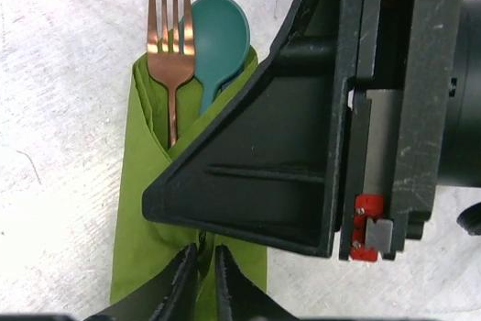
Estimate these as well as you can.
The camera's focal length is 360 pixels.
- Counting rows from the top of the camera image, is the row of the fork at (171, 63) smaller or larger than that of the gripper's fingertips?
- Smaller
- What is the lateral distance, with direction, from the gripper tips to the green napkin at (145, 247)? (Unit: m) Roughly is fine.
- Left by 0.03 meters
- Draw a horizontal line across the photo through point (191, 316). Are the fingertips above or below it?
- Above
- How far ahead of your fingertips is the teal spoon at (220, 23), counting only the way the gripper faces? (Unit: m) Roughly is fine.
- Approx. 0.12 meters
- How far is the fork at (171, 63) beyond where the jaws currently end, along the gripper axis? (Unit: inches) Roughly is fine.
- Approx. 4 inches
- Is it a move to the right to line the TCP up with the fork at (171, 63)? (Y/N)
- N
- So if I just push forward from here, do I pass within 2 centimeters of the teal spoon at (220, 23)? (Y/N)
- N
